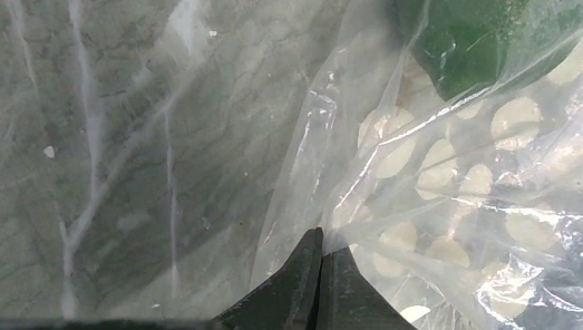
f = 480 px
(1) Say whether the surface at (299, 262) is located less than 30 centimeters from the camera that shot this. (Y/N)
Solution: Y
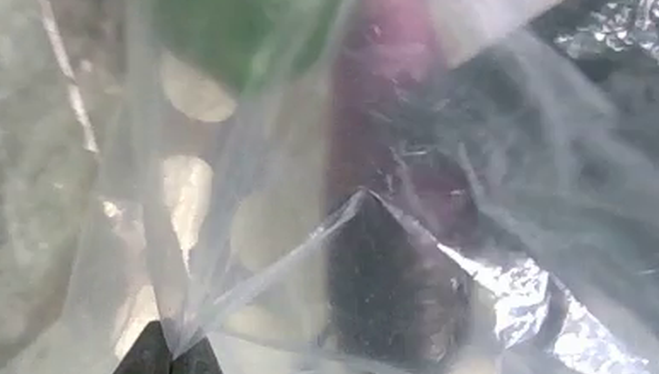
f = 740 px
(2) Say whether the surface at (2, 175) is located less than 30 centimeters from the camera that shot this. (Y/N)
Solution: Y
